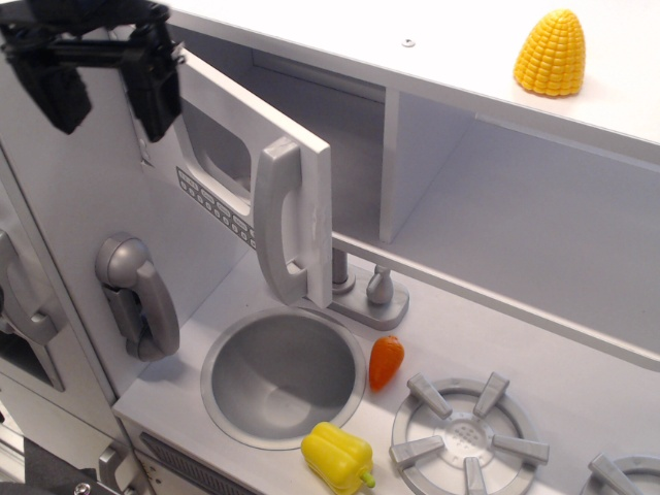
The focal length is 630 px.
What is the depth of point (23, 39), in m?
0.309
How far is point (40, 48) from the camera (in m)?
0.312
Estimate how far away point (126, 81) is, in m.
0.298
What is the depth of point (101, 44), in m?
0.305
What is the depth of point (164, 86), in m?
0.323
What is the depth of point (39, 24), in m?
0.290
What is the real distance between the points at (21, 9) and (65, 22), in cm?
3.4
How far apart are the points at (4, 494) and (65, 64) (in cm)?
20.2
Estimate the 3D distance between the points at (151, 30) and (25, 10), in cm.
6.3
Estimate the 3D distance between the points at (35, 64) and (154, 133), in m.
0.065
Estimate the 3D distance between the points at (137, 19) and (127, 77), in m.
0.029
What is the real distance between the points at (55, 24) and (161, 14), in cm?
5.1
